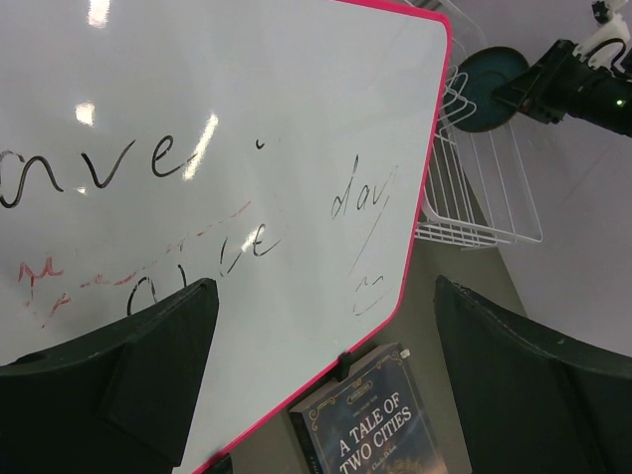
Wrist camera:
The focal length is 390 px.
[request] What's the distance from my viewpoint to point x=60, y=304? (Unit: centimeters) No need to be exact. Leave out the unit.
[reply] 16
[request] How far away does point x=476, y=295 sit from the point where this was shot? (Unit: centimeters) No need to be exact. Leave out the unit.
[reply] 12
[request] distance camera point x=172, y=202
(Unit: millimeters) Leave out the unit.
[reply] 181
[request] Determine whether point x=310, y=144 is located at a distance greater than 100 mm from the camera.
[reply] Yep.
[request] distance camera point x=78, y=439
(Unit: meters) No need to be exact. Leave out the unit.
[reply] 0.07
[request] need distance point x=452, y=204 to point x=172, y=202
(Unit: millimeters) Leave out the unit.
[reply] 555
